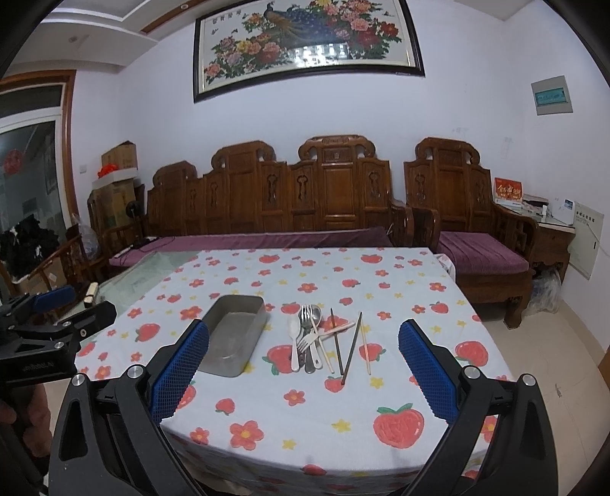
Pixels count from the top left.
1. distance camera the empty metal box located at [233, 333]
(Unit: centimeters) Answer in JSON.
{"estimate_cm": 50.2}
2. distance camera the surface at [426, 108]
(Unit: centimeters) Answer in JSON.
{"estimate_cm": 123.6}
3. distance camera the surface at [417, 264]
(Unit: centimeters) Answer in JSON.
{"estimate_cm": 75.1}
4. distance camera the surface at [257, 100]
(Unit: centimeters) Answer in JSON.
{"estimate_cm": 144.9}
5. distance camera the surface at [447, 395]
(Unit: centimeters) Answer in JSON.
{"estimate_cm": 6.1}
